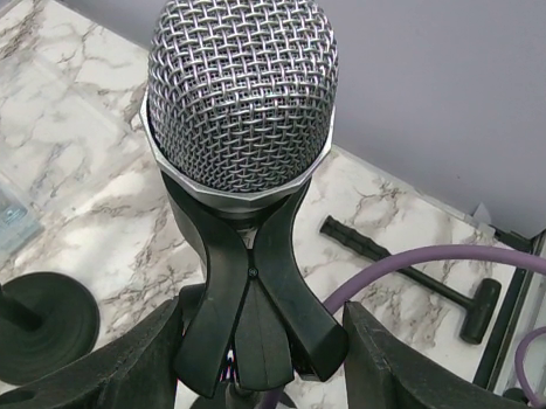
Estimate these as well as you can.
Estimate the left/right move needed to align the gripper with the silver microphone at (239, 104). Left: 0.003 m.
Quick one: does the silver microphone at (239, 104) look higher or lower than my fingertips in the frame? Higher.
